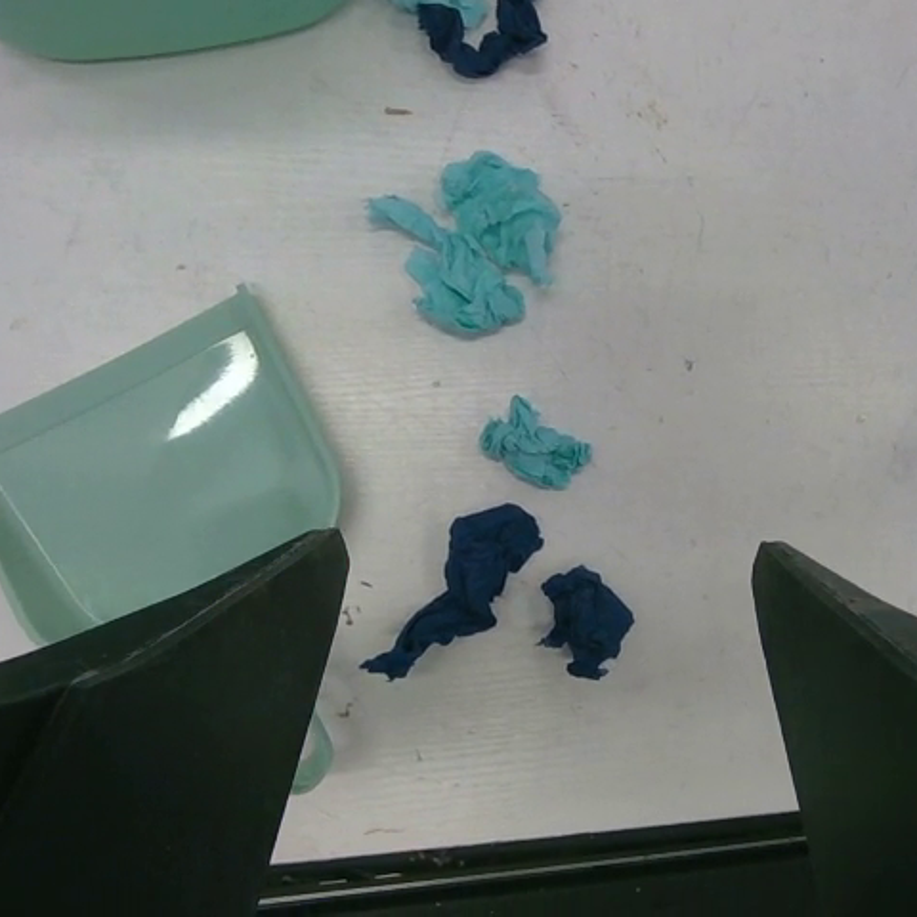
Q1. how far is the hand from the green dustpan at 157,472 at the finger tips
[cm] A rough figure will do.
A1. 26 centimeters

